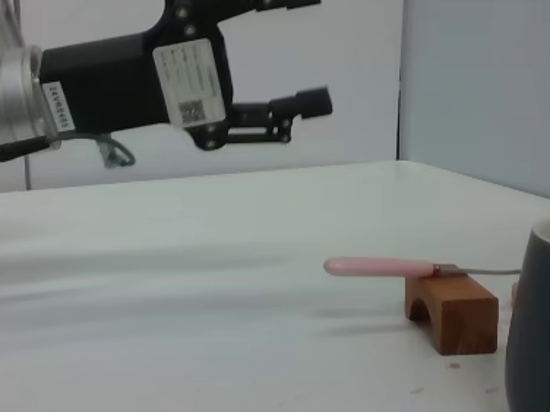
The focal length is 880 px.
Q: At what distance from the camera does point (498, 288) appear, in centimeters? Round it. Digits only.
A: 56
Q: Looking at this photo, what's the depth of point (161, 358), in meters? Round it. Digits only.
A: 0.44
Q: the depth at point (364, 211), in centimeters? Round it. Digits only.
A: 77
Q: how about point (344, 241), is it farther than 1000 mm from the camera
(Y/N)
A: N
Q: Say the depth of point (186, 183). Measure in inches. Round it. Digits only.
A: 35
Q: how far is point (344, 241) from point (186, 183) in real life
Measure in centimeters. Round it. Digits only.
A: 26
